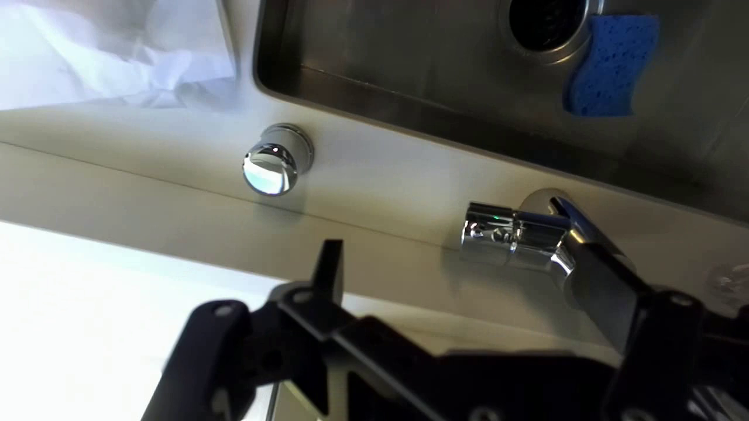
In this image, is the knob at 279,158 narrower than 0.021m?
no
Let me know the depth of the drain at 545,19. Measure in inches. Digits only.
19.1
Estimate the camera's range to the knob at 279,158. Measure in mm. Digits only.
311
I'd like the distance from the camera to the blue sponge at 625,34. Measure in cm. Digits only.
47.4
